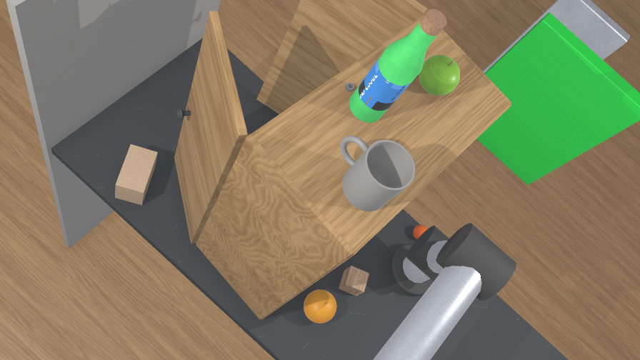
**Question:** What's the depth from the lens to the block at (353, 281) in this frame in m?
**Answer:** 1.37 metres

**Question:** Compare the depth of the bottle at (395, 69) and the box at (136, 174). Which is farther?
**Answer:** the box

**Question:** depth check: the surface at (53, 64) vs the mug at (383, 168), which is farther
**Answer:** the surface at (53, 64)

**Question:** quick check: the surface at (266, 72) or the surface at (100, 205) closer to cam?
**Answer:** the surface at (100, 205)

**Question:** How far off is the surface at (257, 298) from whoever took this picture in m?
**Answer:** 1.24 metres

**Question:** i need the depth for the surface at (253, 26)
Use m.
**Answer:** 2.66 metres

